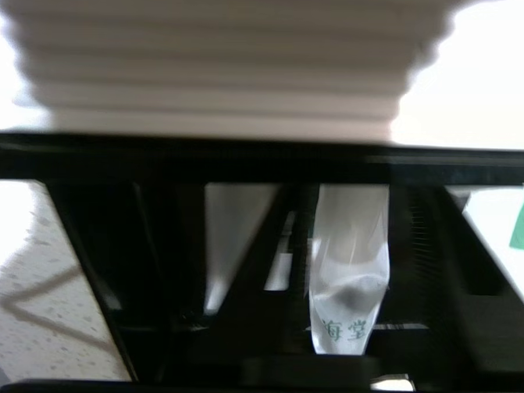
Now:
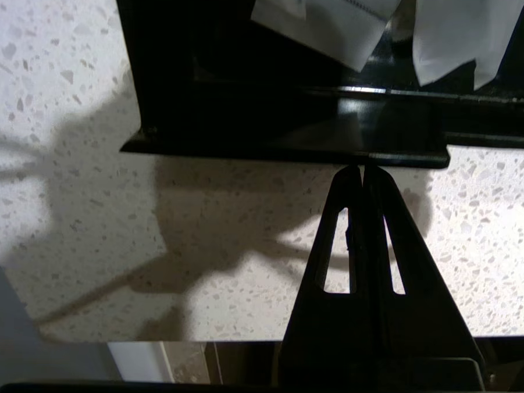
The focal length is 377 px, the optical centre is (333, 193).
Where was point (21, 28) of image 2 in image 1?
[57, 300]
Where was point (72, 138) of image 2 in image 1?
[90, 347]
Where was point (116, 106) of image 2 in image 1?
hidden
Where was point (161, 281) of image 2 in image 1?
out of view
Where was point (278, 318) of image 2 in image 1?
out of view
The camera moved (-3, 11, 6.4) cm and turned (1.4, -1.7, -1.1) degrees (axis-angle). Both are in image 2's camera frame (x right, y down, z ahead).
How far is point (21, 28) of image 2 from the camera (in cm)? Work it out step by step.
Same point in image 1: (57, 300)
Lens distortion: too large to triangulate
Estimated depth: about 12.3 cm
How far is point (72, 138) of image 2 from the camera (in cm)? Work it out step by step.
Same point in image 1: (90, 347)
Lens distortion: small
Corrected for the turn = (90, 347) rotated by (-1.4, 1.7, 1.1) degrees = (100, 350)
Parallax in y = 350 - 138 = 212 px
Pixels from centre = 350 - 193 = 157 px
Depth = (focal length * move down - pixels from centre * move ahead) / parallax = (377 * 11 - 157 * 6.4) / 212 = (4147 - 1004.8) / 212 = 3142.2 / 212 = 14.8 cm
